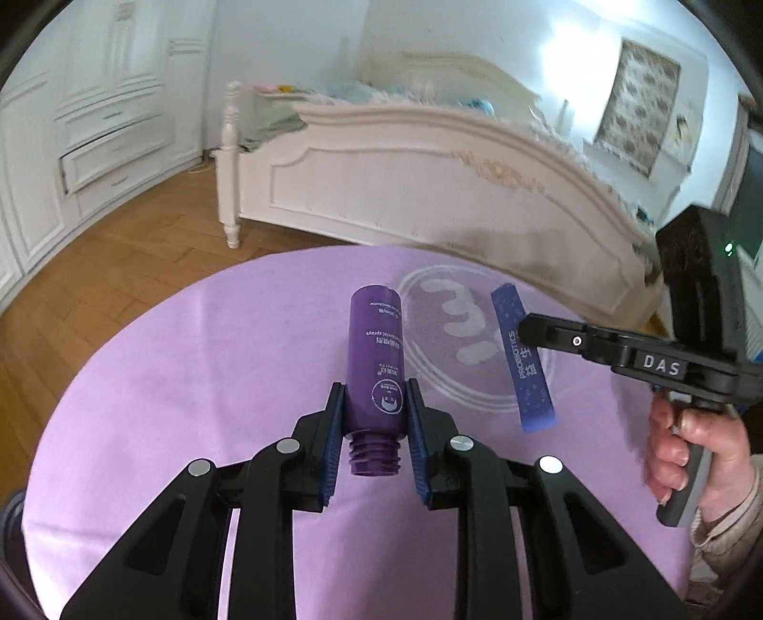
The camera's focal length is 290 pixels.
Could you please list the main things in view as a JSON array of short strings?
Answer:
["purple bottle", "blue box", "round purple surface", "white bed", "white cabinets", "wooden floor", "black gripper jaws", "black handheld device marked DAS", "hand"]
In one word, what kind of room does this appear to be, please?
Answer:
Bedroom
For the purple bottle at <375, 353> and the white bed at <429, 191>, whose distance to the camera is larger?
Answer:
The white bed.
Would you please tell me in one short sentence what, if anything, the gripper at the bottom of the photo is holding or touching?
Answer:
The gripper is holding an upside-down purple bottle between its jaws.
